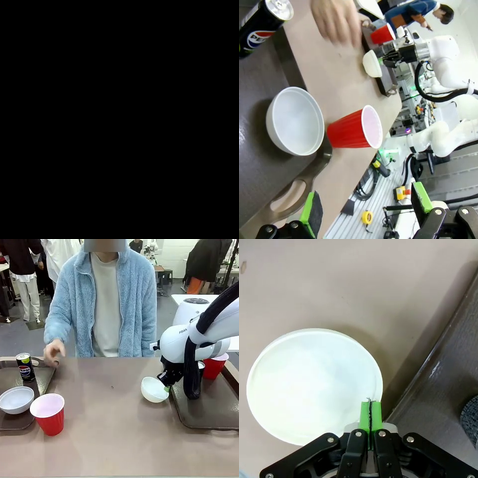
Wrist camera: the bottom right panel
Tell me the distance between the camera and the point at column 324, row 279.

16.7 cm

What distance is there between the point at column 462, row 427 and the point at column 448, row 458?

11.7 cm

From where this photo was taken, how far away is the point at column 393, row 395?

18.7 cm

From the camera, how far is the point at column 246, row 425?

22.6 cm

Identify the one closer to the camera: the point at column 448, row 458 or the point at column 287, row 369.

The point at column 448, row 458

Estimate how far from the lens the point at column 462, row 427 is.

16.5 cm

Where along the depth axis is the point at column 249, row 428, counting from the camera?

22.6 cm

